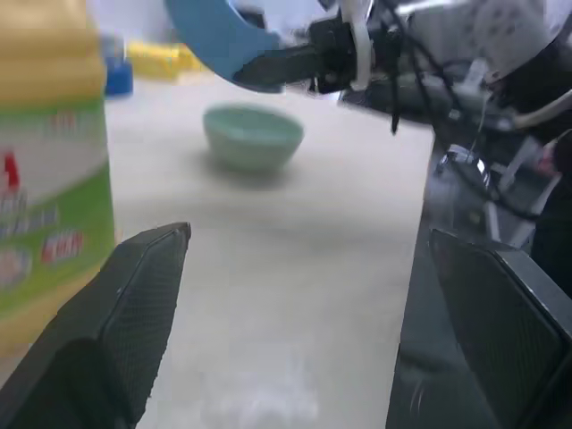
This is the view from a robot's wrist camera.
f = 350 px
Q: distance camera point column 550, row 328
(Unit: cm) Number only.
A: 5.9
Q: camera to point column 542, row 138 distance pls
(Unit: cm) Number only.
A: 30.4
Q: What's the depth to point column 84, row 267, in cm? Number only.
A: 18.9
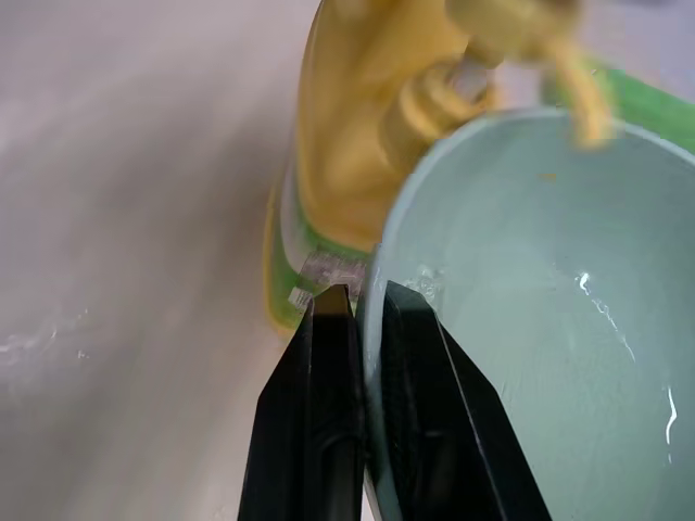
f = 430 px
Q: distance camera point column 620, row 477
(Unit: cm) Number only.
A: 12.5
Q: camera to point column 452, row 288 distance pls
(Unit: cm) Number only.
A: 12.6
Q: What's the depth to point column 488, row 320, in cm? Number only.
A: 12.9
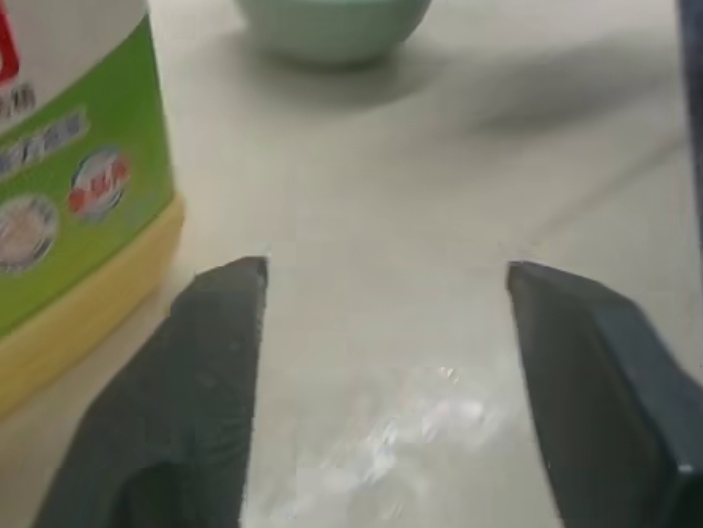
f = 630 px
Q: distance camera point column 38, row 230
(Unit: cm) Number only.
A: 15.8
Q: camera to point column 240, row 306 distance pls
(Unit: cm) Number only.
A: 8.2
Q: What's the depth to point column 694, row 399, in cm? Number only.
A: 6.4
